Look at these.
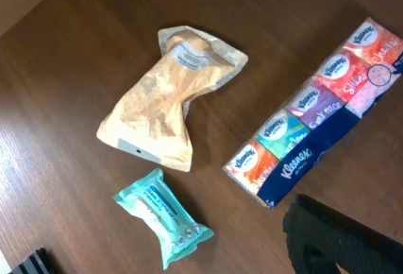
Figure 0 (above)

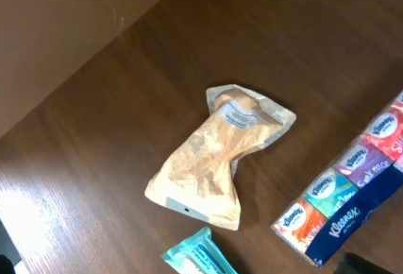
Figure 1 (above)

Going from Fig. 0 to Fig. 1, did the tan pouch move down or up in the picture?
down
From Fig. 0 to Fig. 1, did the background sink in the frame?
yes
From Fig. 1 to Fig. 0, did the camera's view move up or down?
down
